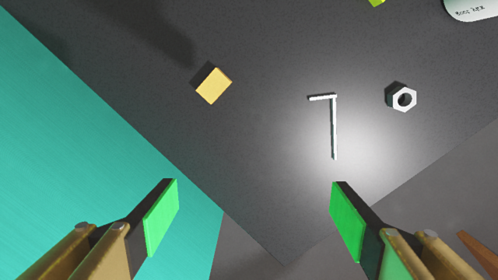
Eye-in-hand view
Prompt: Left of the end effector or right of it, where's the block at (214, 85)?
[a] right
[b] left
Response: b

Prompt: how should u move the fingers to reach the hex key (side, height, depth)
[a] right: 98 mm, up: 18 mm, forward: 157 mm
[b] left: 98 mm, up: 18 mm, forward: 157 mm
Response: a

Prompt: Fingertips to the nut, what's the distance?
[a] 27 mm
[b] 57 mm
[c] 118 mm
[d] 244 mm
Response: d

